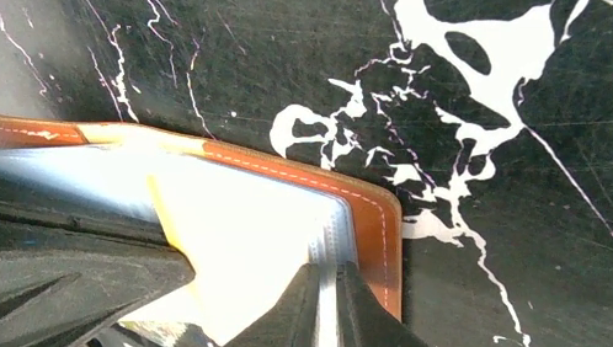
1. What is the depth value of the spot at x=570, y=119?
approximately 91 mm
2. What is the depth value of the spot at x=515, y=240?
approximately 117 mm
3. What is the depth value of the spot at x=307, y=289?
approximately 116 mm
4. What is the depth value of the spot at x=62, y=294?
approximately 166 mm
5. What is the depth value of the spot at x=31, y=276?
approximately 158 mm
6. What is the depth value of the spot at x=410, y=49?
approximately 99 mm
